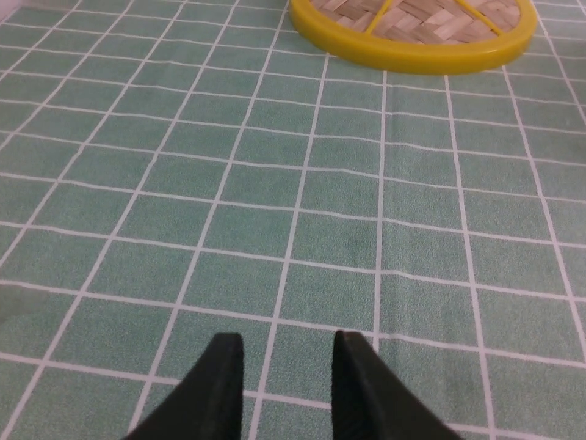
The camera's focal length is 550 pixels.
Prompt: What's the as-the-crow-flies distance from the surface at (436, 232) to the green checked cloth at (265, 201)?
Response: I get 9.6 centimeters.

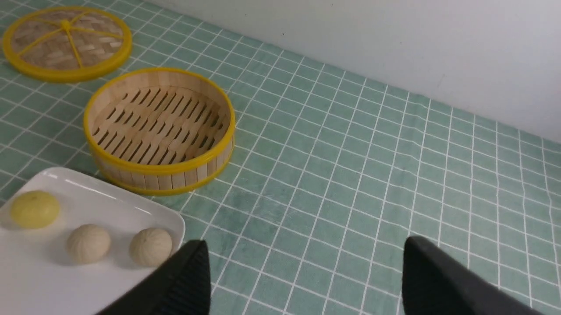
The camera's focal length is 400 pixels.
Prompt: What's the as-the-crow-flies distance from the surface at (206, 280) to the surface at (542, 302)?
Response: I get 63.2 centimeters.

